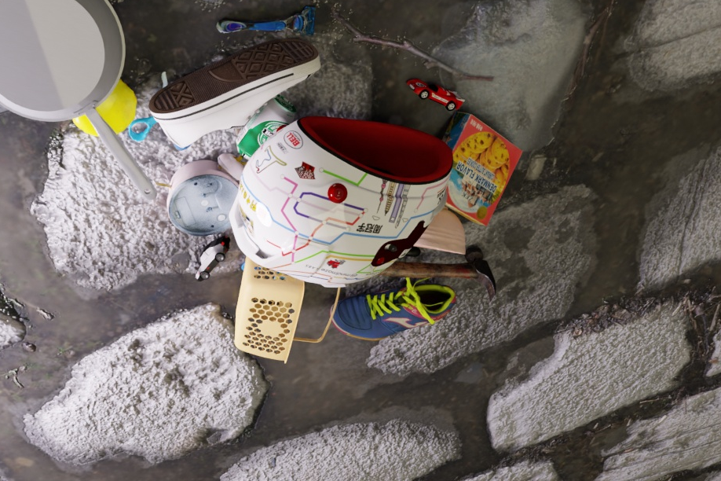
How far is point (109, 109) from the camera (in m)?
0.982
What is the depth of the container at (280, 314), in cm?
123.9
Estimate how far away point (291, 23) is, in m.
0.990
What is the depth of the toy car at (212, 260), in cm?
121.1
